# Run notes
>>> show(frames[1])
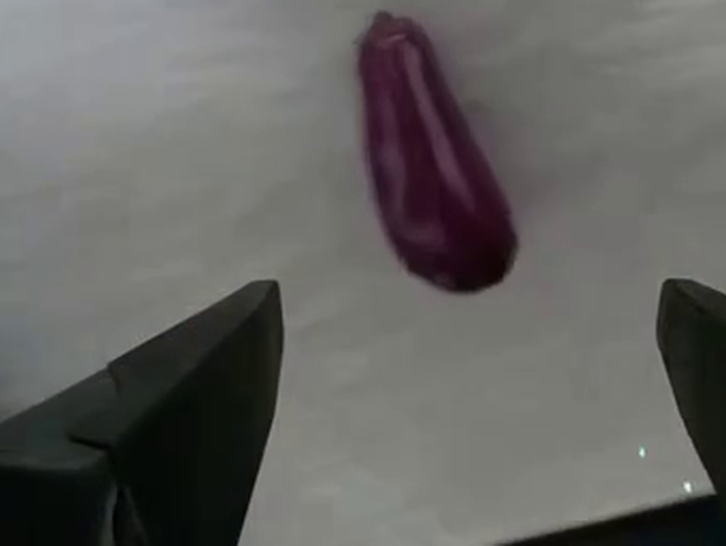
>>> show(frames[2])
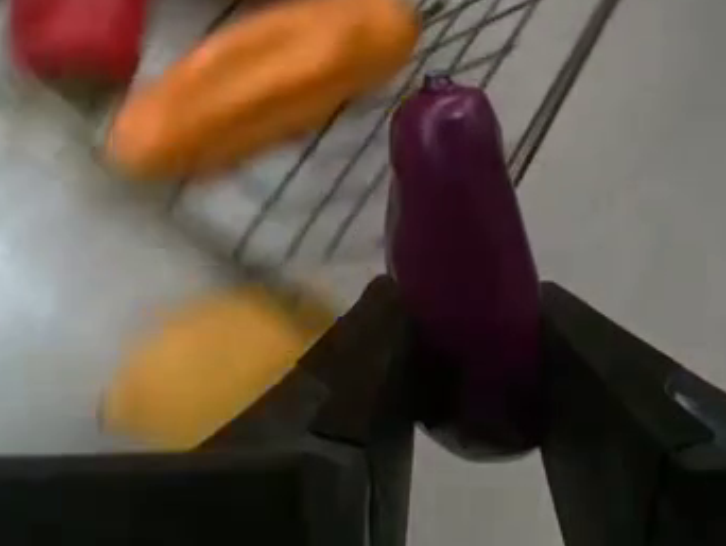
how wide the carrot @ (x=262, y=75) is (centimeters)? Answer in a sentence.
To grasp the carrot @ (x=262, y=75), the gripper must open about 4 cm.

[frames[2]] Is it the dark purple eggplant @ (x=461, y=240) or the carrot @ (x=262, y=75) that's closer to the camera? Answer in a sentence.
Comparing how far the dark purple eggplant @ (x=461, y=240) and the carrot @ (x=262, y=75) are from the camera, the nearer is the dark purple eggplant.

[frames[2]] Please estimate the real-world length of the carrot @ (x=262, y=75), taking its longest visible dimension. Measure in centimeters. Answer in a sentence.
The real-world length of the carrot @ (x=262, y=75) comes to approximately 12 cm.

